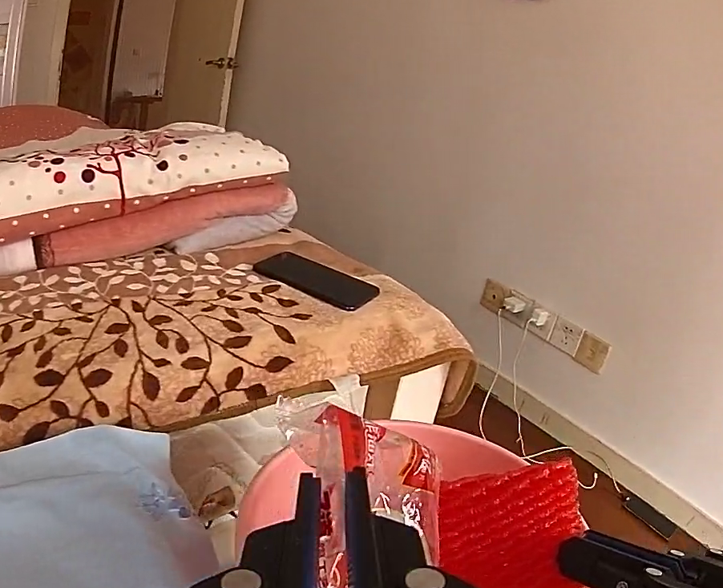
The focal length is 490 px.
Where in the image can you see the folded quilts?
[8,208]

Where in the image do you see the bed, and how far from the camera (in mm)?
[89, 343], 402 mm

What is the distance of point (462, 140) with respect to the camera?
1471 millimetres

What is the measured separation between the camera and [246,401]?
437 mm

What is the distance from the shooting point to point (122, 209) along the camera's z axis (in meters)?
0.545

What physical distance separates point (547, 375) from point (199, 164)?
3.657 feet

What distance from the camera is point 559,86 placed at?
1206 mm

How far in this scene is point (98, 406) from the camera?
35.5 cm

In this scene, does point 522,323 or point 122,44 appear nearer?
point 522,323

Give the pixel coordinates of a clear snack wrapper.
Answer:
(369, 463)

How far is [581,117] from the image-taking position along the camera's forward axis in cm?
117.8

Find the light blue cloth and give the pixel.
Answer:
(24,512)

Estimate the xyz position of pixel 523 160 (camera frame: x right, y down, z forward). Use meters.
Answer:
(0.462, -0.390, 1.326)

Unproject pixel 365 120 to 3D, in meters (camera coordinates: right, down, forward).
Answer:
(0.022, -0.649, 1.771)

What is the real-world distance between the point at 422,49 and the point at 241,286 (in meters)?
1.314

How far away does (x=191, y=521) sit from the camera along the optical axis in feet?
0.911

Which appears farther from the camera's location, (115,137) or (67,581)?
(115,137)

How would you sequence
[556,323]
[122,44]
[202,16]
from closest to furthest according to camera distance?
[556,323] < [202,16] < [122,44]

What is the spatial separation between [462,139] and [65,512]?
4.812 feet

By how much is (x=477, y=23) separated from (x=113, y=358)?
145.0cm

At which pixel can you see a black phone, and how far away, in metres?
(318, 281), 0.609 metres

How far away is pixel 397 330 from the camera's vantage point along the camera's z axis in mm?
568
